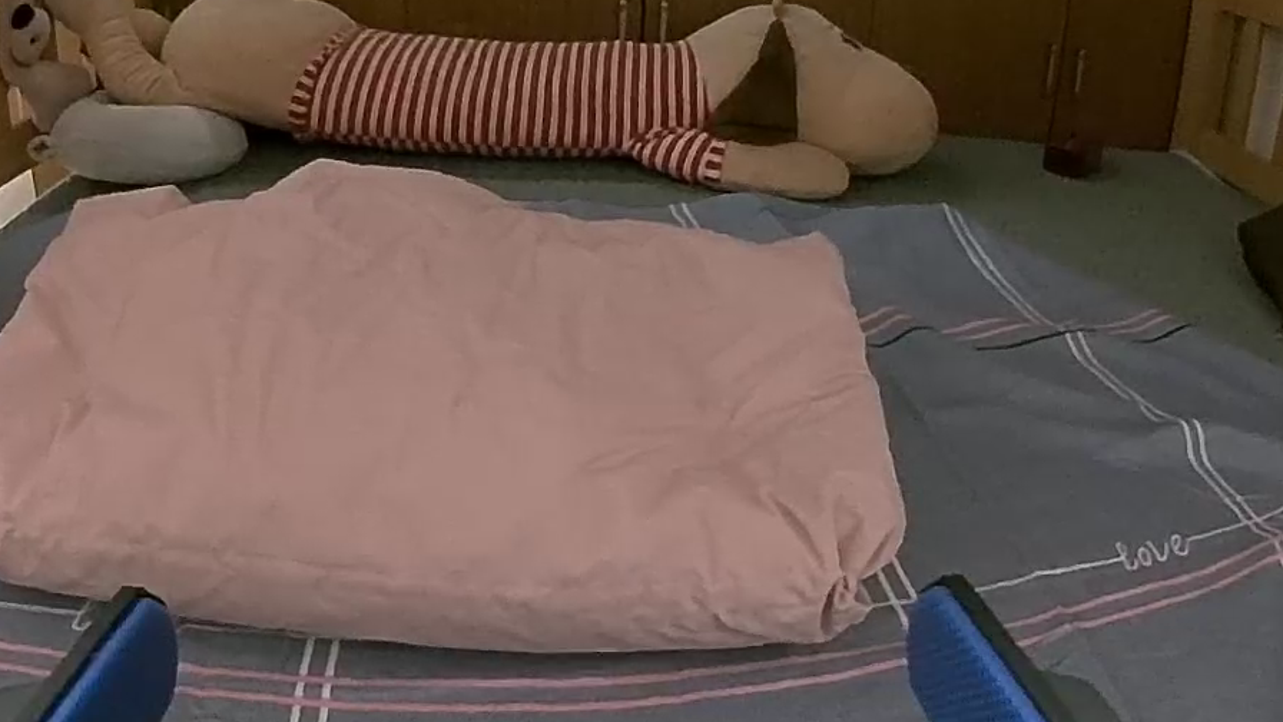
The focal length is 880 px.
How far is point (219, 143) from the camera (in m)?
1.069
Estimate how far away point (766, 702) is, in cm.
38.9
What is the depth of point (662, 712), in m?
0.386
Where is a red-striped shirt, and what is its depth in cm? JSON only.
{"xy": [385, 90], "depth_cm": 108.9}
